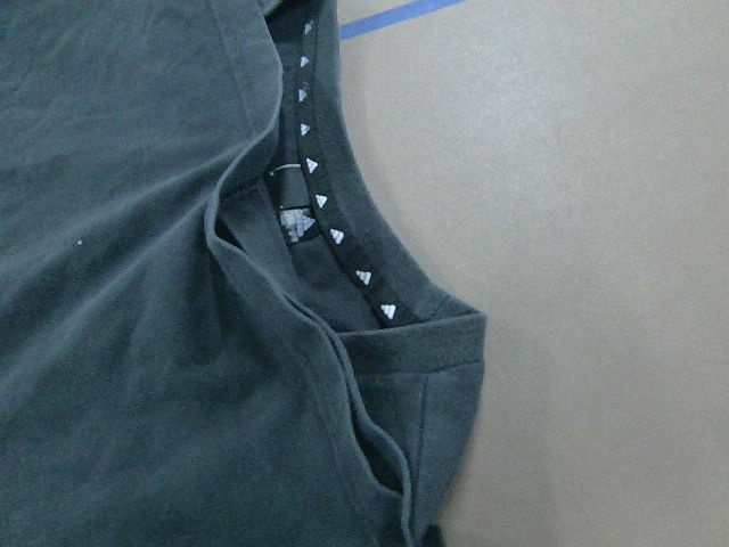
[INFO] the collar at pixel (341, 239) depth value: 8.1 inches
